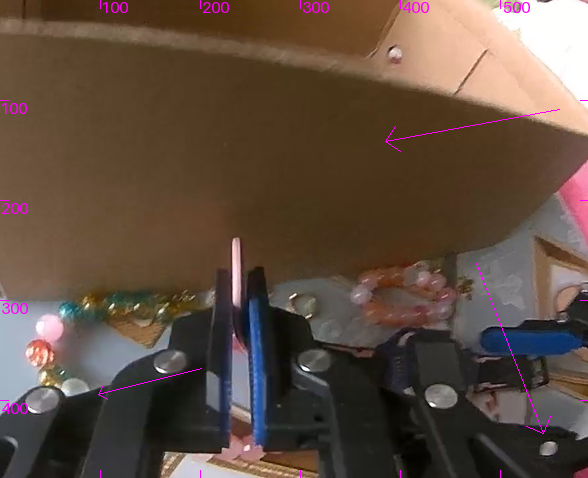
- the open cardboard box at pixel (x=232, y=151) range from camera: 0.088 meters
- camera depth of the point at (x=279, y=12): 0.279 meters
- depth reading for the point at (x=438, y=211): 0.161 meters
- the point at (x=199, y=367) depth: 0.083 meters
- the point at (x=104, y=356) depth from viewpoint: 0.129 meters
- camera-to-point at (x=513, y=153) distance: 0.137 meters
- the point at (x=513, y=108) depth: 0.235 meters
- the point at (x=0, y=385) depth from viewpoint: 0.106 meters
